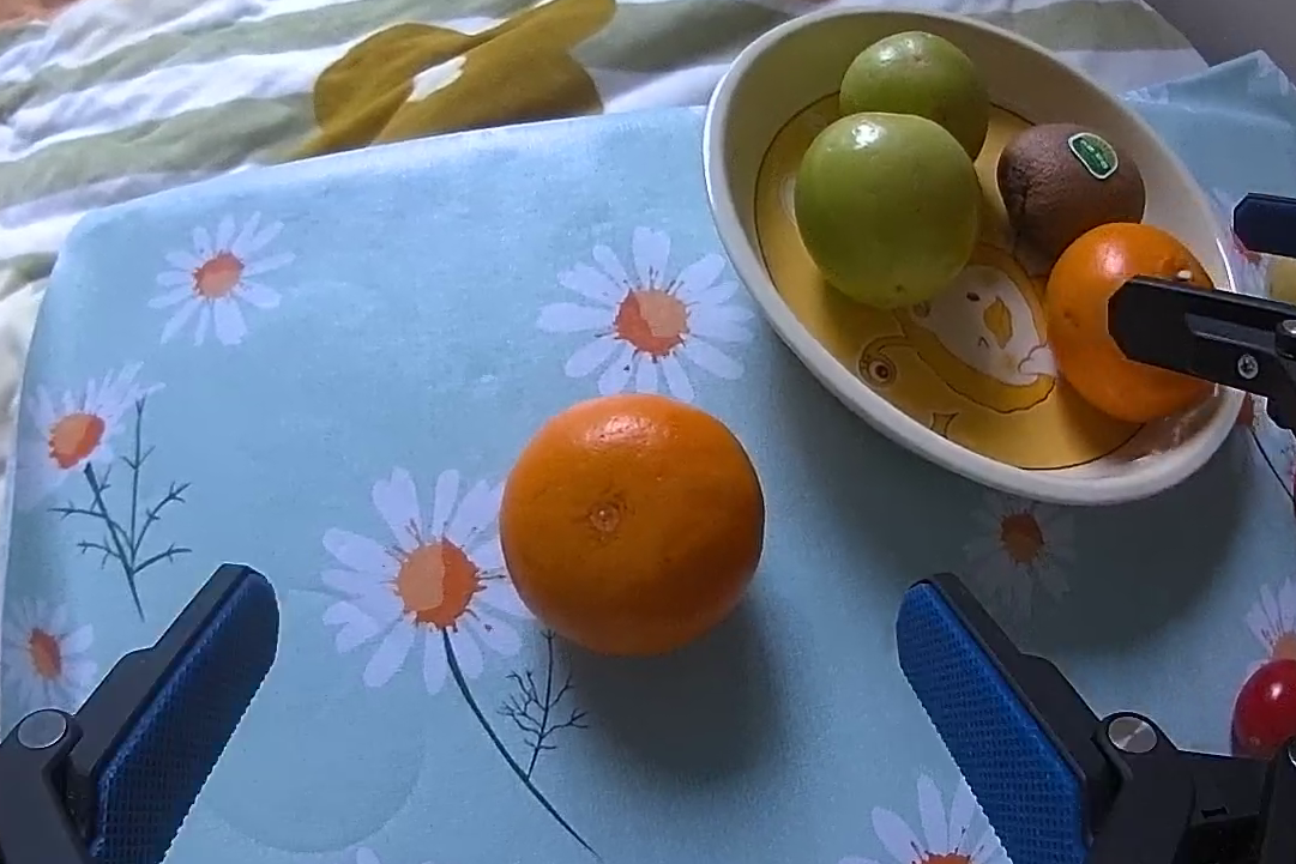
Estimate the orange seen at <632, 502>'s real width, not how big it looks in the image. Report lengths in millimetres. 54 mm
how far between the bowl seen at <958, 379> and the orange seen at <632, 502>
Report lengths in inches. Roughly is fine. 5 in
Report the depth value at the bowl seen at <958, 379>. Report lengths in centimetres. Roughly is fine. 20 cm
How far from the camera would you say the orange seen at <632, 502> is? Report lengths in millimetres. 142 mm
